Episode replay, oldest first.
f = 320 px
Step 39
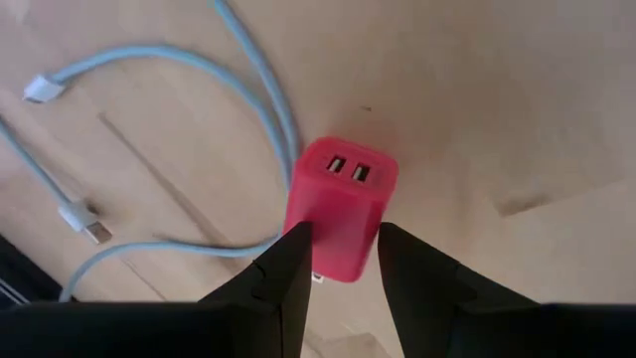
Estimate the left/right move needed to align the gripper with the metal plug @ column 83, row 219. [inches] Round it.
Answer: Left 6 inches.
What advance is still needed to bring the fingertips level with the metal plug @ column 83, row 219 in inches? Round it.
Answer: 3 inches.
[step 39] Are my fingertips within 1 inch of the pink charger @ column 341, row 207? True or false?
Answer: True.
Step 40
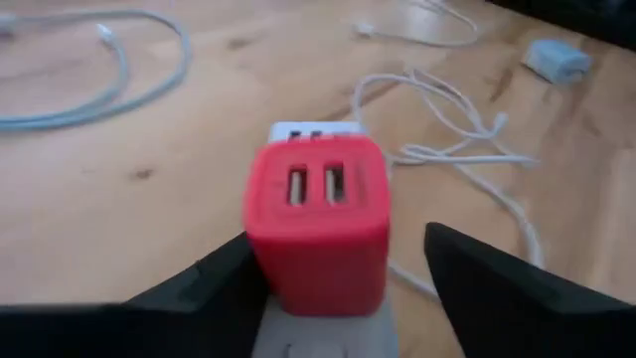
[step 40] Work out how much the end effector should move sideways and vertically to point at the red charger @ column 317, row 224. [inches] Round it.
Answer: Left 0 inches, up 1 inch.
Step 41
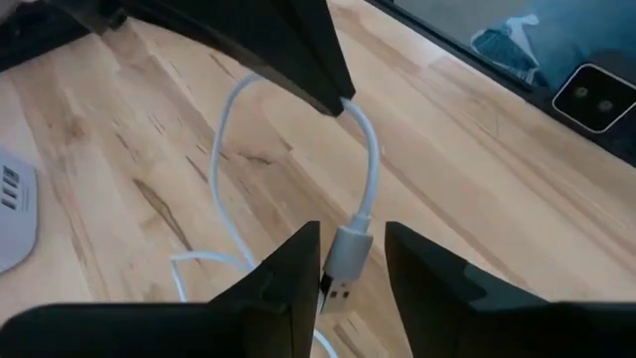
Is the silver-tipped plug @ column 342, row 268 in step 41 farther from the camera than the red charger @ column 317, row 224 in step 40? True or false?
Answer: True.
